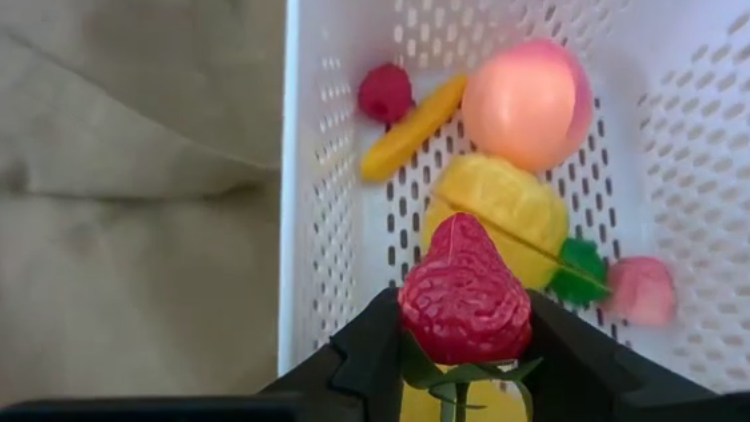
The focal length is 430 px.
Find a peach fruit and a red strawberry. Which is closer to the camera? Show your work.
Peach fruit: at (529, 107), depth ≈ 16.1 cm
Red strawberry: at (463, 306), depth ≈ 8.6 cm
Comparison: 8.6 < 16.1
Answer: red strawberry
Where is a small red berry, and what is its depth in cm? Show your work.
Location: (385, 91)
Endpoints: (361, 80), (412, 108)
Size in the image = sqrt((412 - 361)^2 + (108 - 80)^2) = 58 px
True size ≈ 2.5 cm
Distance from the camera = focal length * true size / size in the image = 430 * 2.5 / 58 = 18.5 cm
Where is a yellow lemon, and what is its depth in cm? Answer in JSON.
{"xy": [502, 222], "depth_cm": 14.7}
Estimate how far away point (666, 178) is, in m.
0.19
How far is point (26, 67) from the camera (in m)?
0.21
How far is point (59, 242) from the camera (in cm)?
20.2
